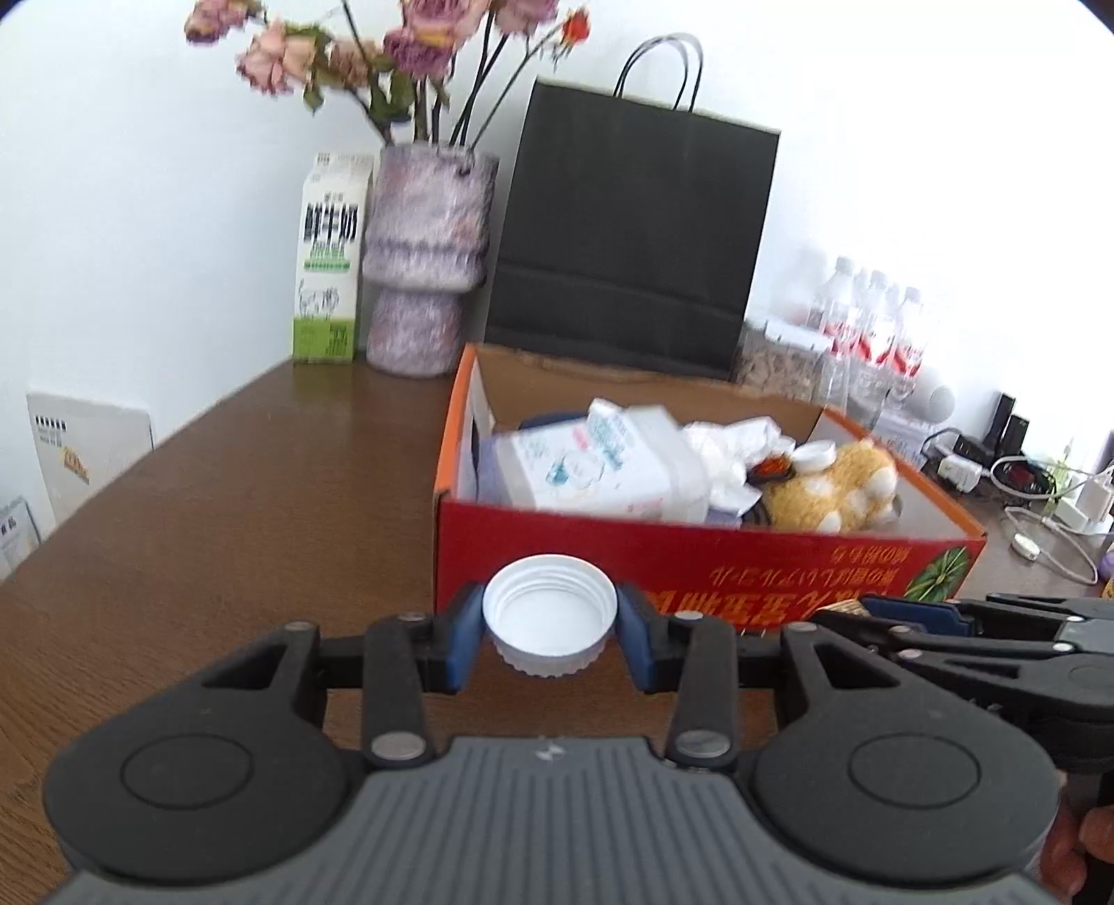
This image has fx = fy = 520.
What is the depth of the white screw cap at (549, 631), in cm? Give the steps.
Real size: about 3.3 cm
Edge pixels: (549, 555), (549, 677)
Size in the image = 677 - 555 = 122 px
Depth = focal length * real size / size in the image = 520 * 3.3 / 122 = 14.1 cm
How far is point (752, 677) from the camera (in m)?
0.095
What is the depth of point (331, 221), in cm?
47.1
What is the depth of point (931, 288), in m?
0.568
